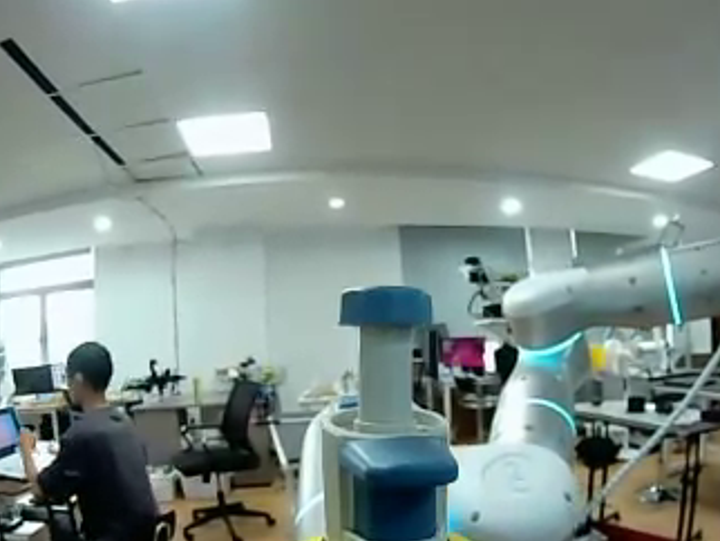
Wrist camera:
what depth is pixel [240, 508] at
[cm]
About 276.9 cm.
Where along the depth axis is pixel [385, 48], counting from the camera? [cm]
About 228.9 cm.
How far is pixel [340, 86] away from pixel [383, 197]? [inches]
About 79.0 in.
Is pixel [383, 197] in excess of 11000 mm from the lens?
No.
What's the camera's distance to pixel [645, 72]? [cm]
About 226.0 cm.
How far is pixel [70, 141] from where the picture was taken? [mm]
About 2710 mm.
